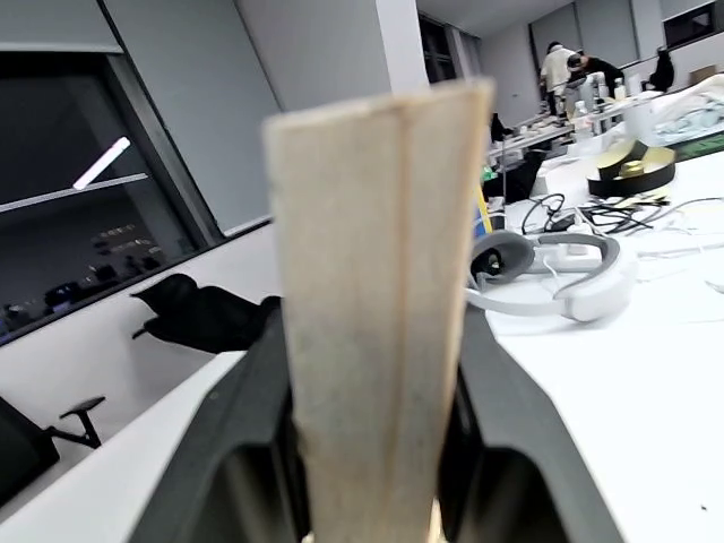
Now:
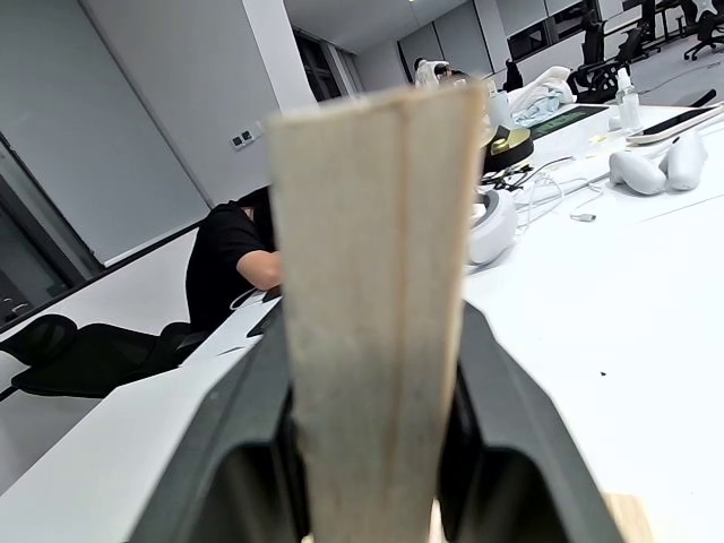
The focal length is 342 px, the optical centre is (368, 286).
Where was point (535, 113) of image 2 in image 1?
[685, 127]
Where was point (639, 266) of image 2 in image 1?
out of view
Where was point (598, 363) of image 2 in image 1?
[696, 489]
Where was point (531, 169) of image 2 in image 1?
[667, 203]
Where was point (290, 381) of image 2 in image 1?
on the gripper
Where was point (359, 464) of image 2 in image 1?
moved
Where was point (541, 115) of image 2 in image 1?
[692, 131]
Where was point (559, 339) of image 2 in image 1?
[658, 445]
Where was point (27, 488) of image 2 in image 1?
[146, 429]
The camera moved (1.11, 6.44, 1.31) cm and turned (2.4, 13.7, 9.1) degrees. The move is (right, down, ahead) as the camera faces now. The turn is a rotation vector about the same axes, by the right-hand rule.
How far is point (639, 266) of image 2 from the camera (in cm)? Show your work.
In image 1: out of view, so can't triangulate
Depth ≈ 36.8 cm
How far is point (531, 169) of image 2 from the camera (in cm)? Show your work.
In image 1: (667, 203)
Lens distortion: small
Without the rotation = (667, 203) rotated by (-2.4, -13.7, -9.1) degrees = (532, 196)
Disparity in y = 196 - 169 = 27 px
Pixels from centre = 196 - 286 = -90 px
Depth = (focal length · move down - pixels from centre · move ahead) / disparity = (342 · 6.44 - (-90) · 1.31) / 27 = (2202.48 - (-117.9)) / 27 = 2320.38 / 27 = 85.9 cm
